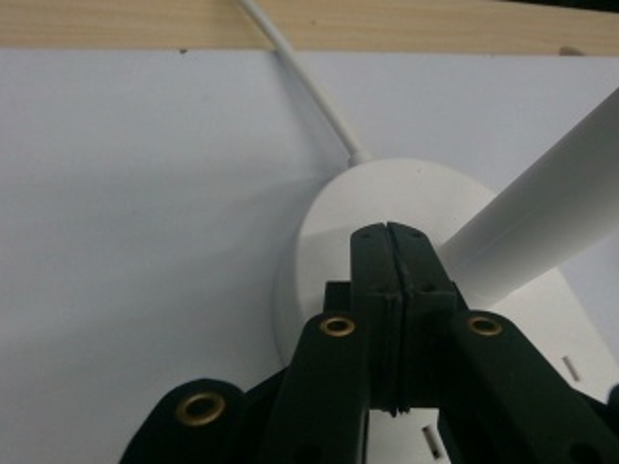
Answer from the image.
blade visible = false
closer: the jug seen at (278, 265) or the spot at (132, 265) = jug not visible
range to the stem seen at (604, 161) = 7 centimetres
